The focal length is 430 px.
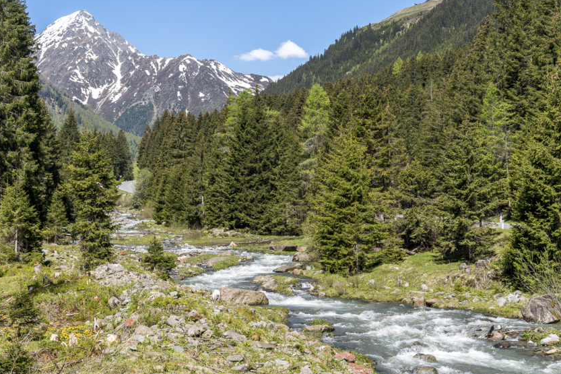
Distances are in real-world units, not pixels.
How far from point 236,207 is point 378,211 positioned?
106 feet

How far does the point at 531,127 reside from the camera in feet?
120

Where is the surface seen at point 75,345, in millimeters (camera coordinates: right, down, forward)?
(-6850, 5261, 14522)

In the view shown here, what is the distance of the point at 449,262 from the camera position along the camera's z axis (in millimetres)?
33240

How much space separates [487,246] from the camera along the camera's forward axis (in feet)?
102

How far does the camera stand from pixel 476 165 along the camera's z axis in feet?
105

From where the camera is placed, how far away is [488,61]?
204 ft

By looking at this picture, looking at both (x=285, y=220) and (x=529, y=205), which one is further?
(x=285, y=220)

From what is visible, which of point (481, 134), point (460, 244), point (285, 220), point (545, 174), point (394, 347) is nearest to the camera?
point (394, 347)

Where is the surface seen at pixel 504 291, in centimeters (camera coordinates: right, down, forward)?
(1375, 637, 2678)

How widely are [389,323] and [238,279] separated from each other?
48.4 ft

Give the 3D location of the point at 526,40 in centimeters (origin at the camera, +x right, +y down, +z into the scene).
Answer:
(3198, -1900, 5528)

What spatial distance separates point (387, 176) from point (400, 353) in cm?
2855

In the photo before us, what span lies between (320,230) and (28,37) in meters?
33.7

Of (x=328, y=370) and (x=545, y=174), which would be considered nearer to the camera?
(x=328, y=370)

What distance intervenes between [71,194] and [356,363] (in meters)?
21.7

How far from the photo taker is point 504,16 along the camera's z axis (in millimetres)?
65152

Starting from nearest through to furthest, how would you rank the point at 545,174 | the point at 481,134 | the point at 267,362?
1. the point at 267,362
2. the point at 545,174
3. the point at 481,134

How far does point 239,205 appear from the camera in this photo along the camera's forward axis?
217ft

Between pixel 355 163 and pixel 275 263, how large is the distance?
13.5m

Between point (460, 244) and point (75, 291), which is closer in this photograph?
point (75, 291)

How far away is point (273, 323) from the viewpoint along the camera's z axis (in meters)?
19.6

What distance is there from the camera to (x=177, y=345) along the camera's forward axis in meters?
14.2
